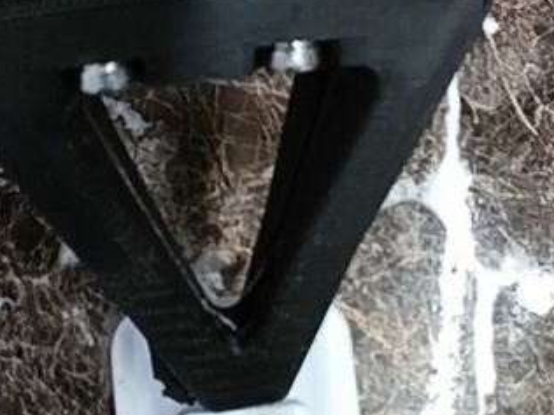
> What is the Euclidean distance between point (x=97, y=132) and point (x=198, y=116) in meters?
0.081 metres
> Identify whichever of point (x=475, y=100) and point (x=305, y=258) lies farther from the camera.
Point (x=475, y=100)
> distance from camera to point (x=71, y=240) in meters?
0.074 metres
> please estimate depth for point (x=97, y=132)
Give it in meters.
0.068 metres
> What is the depth value of point (x=86, y=218) in meters?
0.073 metres
> Given 0.29 metres, is point (x=198, y=116) nearer the camera than that? (yes/no)
Yes
